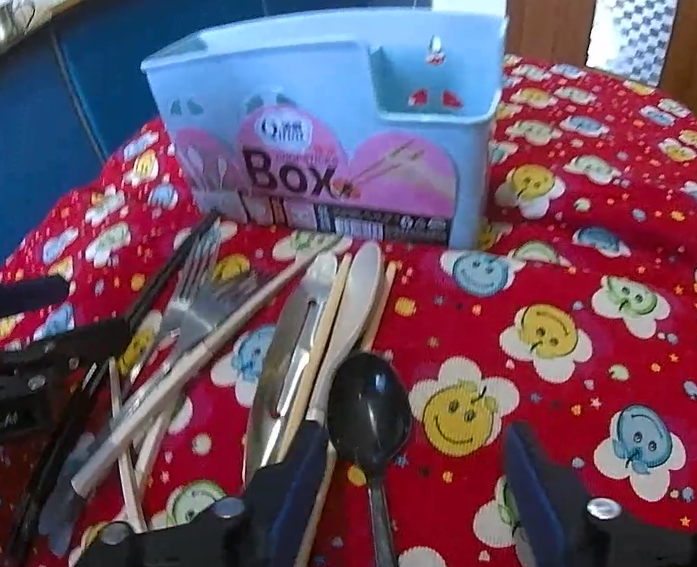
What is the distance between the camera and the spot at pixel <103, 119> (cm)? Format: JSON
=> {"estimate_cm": 63.4}
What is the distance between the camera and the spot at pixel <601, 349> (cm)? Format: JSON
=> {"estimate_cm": 14.6}
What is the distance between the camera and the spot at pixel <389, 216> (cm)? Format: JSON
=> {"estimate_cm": 20.4}
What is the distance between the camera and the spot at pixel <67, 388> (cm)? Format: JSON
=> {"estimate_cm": 18.3}
